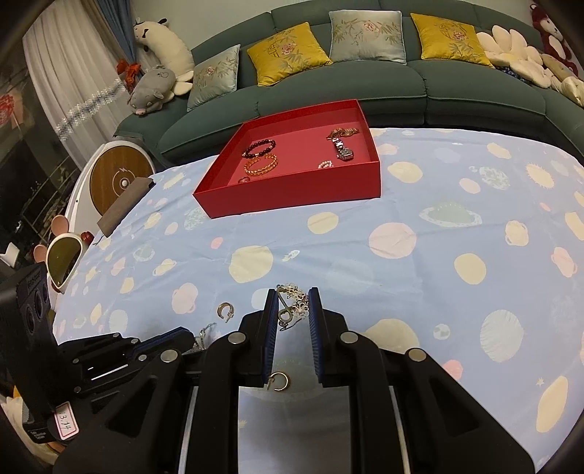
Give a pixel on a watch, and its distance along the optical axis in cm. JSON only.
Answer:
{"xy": [343, 150], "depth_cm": 31.6}

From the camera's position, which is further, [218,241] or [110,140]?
[110,140]

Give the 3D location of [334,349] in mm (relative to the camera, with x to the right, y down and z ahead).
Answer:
(15, 40, 71)

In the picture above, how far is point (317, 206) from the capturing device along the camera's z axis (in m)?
0.264

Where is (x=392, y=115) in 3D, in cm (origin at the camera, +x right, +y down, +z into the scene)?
(40.0, -48.4, 73.9)

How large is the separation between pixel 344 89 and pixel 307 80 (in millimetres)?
208

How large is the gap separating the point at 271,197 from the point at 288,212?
28 millimetres

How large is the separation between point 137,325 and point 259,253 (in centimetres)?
19.6

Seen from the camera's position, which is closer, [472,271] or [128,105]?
[472,271]

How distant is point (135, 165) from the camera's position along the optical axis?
101.3 cm

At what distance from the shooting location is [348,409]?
122 millimetres

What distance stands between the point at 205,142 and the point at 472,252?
45.17 inches

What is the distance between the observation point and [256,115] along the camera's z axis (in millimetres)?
865

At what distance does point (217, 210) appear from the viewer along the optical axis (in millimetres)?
299

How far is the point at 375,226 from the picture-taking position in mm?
219

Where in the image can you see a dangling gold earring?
[292, 303]

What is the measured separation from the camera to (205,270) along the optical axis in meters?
0.253

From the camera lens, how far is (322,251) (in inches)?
8.67

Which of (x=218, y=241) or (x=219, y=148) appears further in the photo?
(x=219, y=148)

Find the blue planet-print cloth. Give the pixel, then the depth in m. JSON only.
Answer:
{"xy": [420, 263], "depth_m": 0.178}
